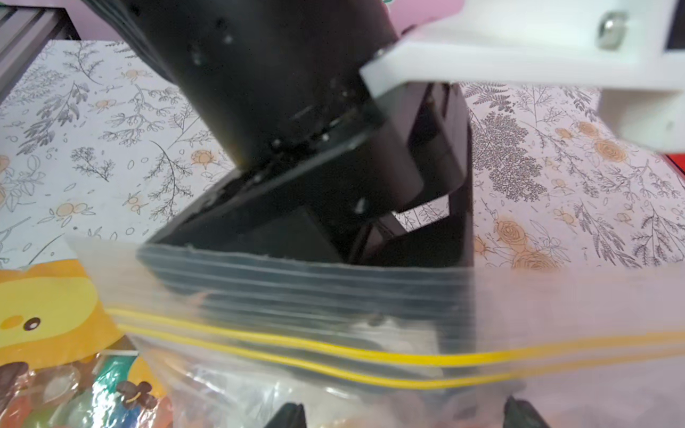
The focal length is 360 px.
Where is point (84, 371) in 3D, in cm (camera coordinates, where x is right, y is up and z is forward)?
(-13.8, -8.1, 22.0)

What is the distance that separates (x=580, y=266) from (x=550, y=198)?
7.8 cm

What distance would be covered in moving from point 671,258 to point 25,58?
0.70m

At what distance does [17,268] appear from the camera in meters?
0.27

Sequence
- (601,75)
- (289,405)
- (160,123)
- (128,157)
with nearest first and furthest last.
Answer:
(601,75)
(289,405)
(128,157)
(160,123)

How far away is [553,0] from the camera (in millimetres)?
57

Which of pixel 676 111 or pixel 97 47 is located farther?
pixel 97 47

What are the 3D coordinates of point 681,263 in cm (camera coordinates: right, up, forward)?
(31.2, -4.3, 28.2)

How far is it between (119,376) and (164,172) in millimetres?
181

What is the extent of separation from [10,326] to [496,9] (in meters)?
0.28

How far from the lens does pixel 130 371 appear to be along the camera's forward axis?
0.725ft

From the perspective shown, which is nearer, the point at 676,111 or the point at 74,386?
the point at 676,111

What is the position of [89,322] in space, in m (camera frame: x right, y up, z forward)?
(-0.143, -0.059, 0.234)

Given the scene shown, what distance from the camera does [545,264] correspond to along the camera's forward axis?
11.31 inches

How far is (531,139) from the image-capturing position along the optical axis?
0.40 m

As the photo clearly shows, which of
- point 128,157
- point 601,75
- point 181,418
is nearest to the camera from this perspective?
point 601,75

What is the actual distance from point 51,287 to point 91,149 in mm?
163

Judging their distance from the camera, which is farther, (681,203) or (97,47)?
(97,47)

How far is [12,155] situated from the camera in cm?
36.4

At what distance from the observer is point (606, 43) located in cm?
5.9

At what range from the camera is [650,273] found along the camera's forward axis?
0.28 metres

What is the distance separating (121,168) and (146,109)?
0.09m

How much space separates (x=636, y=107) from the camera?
6.6 cm
